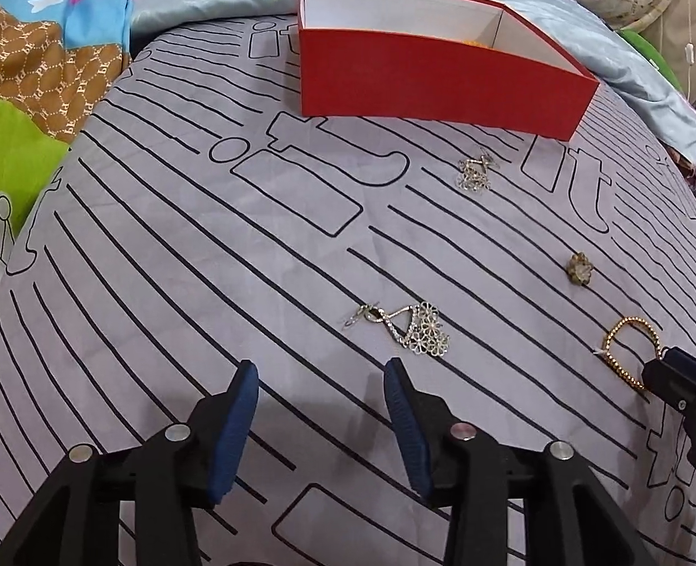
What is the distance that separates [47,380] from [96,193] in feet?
0.393

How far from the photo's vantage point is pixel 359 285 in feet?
0.519

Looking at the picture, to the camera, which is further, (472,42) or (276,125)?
(472,42)

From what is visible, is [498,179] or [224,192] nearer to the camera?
[224,192]

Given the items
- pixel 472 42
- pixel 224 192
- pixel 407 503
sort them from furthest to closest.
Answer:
1. pixel 472 42
2. pixel 224 192
3. pixel 407 503

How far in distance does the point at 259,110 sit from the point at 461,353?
20.2 centimetres

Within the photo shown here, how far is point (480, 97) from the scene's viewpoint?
0.202m

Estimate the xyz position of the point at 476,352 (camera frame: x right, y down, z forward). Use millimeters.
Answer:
(60, 32, 148)

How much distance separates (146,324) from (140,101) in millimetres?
203

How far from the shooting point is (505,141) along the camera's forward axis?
0.720 ft

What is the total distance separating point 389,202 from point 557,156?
15.8cm

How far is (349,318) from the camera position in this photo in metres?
0.151

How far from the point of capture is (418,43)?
166 mm

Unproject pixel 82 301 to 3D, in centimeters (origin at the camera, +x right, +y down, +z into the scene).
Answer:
(-13.6, 1.0, 13.8)

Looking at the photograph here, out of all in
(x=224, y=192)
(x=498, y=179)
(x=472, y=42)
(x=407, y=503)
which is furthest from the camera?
(x=472, y=42)

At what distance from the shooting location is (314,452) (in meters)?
0.123

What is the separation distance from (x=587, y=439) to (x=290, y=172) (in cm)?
21.8

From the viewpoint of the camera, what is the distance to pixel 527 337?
15.3cm

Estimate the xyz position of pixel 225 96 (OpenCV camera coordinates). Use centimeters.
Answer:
(-9.1, -14.4, 22.3)

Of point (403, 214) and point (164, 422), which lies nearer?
point (164, 422)

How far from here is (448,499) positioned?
2.58 inches

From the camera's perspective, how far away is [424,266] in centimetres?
16.6

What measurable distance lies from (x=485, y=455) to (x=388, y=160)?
171 millimetres
